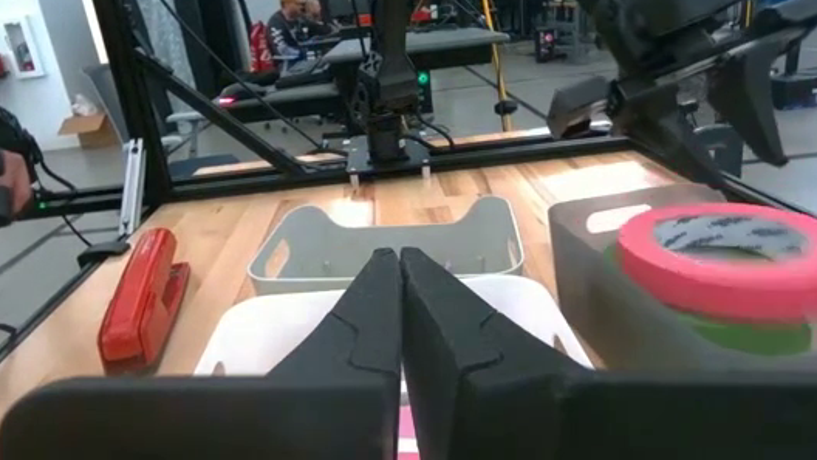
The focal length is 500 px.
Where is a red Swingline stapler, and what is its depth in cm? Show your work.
Position in the image: (141, 315)
Opposite edges: (117, 293), (176, 317)
Apparent span = √((176 - 117)² + (317 - 293)²) = 64 px
Real span ≈ 5.6 cm
Distance from the camera = focal length · real span / apparent span = 500 · 5.6 / 64 = 43.8 cm
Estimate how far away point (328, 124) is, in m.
1.262
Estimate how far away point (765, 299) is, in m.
0.270
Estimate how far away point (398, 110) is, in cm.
73.3
